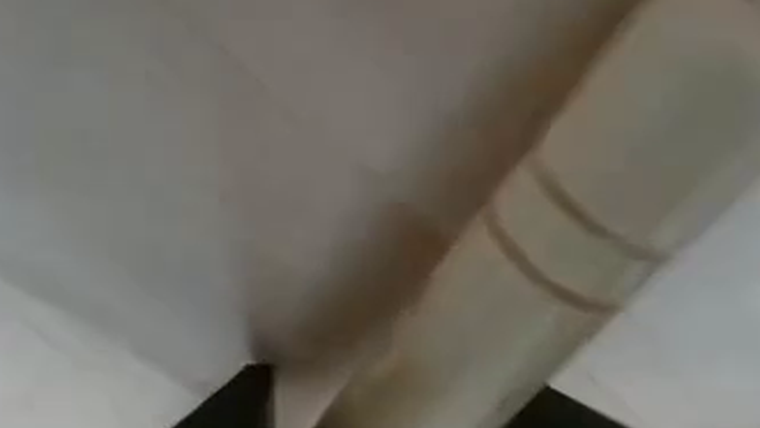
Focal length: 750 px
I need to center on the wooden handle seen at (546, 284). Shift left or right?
Right for the wooden handle seen at (546, 284).

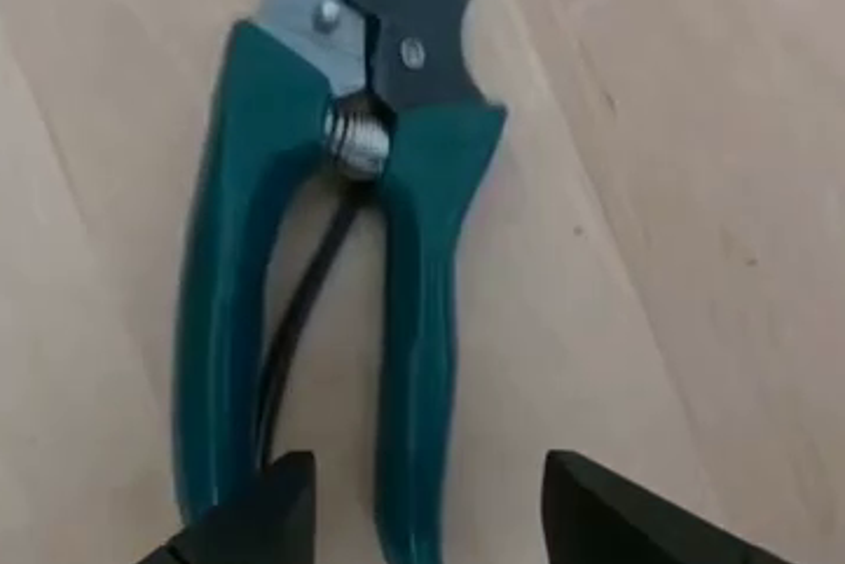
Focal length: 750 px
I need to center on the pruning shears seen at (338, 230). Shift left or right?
Left for the pruning shears seen at (338, 230).

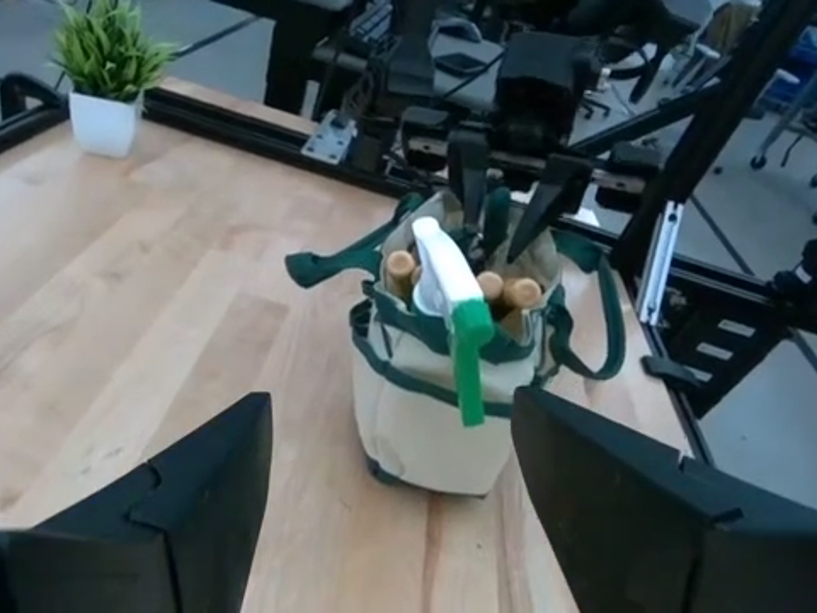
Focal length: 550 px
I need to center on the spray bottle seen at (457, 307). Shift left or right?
Right for the spray bottle seen at (457, 307).

